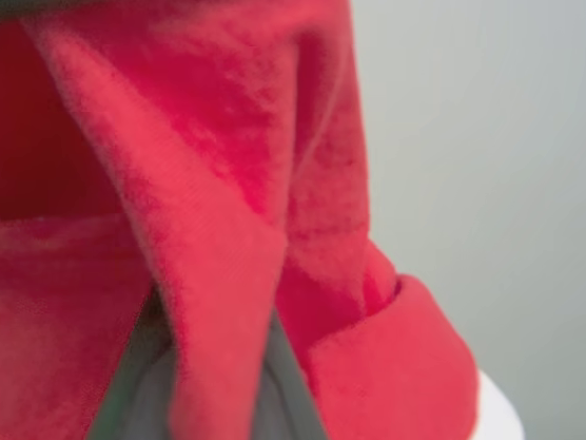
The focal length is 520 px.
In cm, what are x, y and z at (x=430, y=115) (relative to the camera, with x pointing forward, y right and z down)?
(52.4, 13.0, -10.1)

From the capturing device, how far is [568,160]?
0.500m

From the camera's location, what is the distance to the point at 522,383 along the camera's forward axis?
609mm

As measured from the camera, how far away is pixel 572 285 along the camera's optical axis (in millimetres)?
546

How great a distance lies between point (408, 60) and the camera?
0.510m

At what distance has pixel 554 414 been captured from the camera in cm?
61.1

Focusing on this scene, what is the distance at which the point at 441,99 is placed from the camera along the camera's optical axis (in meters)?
0.515

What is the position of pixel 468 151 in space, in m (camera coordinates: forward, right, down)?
(0.525, 0.165, -0.066)

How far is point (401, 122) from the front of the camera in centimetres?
53.4

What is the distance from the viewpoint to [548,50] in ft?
1.542

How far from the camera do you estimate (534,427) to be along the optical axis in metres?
0.625

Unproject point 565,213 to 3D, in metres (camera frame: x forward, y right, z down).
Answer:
(0.521, 0.250, -0.006)
